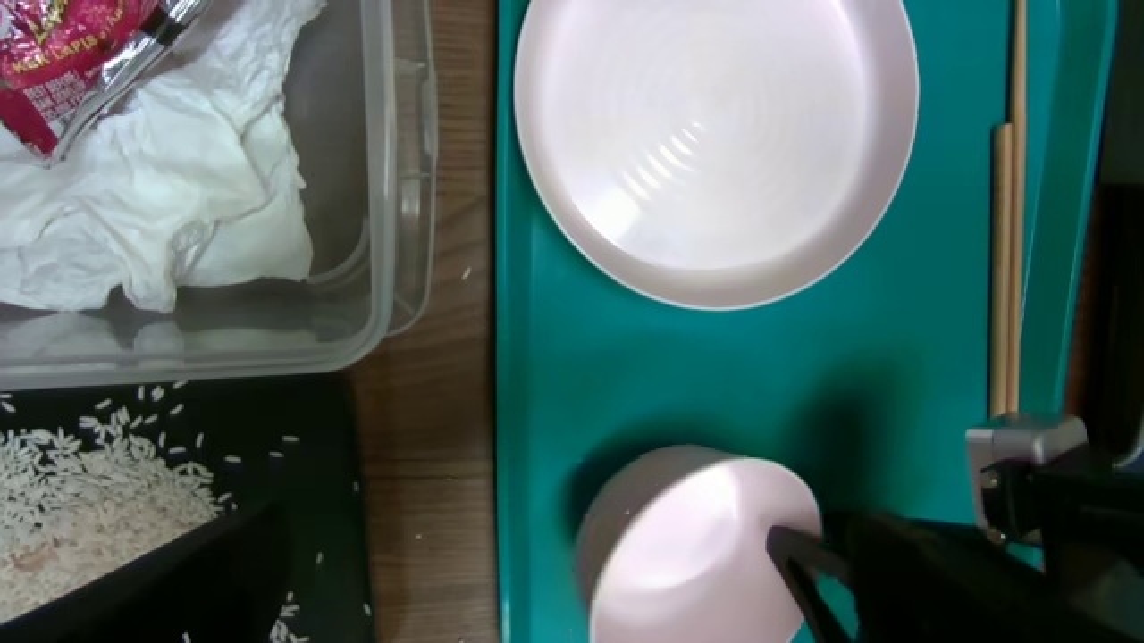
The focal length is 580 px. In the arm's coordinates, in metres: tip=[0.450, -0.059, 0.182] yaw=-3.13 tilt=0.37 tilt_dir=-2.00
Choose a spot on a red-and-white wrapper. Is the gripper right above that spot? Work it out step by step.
Red-and-white wrapper: pixel (72, 56)
Spot straight below the gripper: (507, 349)
Error right in the picture ≈ -0.156 m
Error up in the picture ≈ 0.115 m
Picture right, in the arm's axes = (cos(yaw), sin(yaw)) = (cos(-3.13), sin(-3.13)) = (-1.000, -0.012)
Picture up, in the arm's axes = (-sin(yaw), cos(yaw)) = (0.012, -1.000)
Move = error right × picture right + error up × picture up = -0.156 × (-1.000, -0.012) + 0.115 × (0.012, -1.000) = (0.157, -0.113) m
Target = tip + move = (0.450, -0.059) + (0.157, -0.113) = (0.607, -0.172) m
Length of the move = √(0.157² + (-0.113)²) = 0.193 m
Lined up (within 0.02 m)? 0.193 ≥ 0.02, so no
